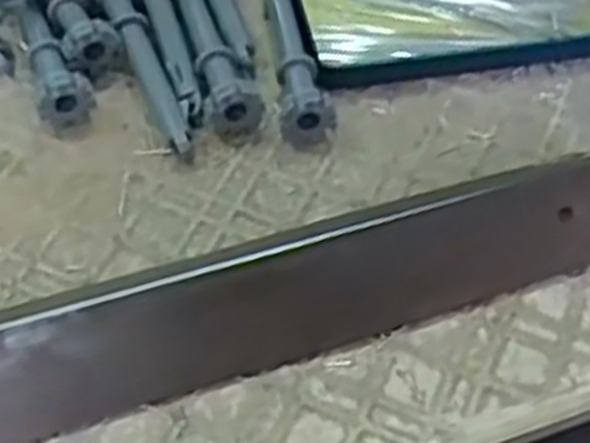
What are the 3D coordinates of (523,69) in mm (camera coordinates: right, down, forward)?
(92, -61, 396)

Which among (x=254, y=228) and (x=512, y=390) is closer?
(x=512, y=390)

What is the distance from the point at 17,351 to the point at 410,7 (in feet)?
0.733

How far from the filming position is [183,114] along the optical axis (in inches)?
14.31

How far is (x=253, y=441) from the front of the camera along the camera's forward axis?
294 millimetres

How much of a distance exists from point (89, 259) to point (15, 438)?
0.067 meters

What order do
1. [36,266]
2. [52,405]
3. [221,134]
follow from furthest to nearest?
[221,134] → [36,266] → [52,405]

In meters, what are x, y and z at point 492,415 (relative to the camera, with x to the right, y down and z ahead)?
(0.061, 0.060, 0.302)

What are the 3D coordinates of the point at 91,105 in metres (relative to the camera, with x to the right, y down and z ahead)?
(-0.074, -0.043, 0.367)

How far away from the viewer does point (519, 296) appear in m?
0.329

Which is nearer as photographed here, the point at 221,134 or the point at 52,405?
the point at 52,405

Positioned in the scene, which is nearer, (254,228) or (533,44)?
(254,228)

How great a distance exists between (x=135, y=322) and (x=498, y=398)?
0.374 feet

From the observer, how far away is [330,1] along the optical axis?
16.35 inches

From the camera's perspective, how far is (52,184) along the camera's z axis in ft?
1.157

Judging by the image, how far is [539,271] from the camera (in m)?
0.331

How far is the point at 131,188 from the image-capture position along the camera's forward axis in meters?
0.352

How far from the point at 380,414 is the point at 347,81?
0.471 ft

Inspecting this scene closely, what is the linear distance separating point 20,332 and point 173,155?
0.323 ft

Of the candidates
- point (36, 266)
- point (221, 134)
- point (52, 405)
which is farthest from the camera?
point (221, 134)

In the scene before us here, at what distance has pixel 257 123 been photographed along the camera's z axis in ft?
1.218

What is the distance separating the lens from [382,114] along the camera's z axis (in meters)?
0.380

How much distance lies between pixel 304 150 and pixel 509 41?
0.340ft
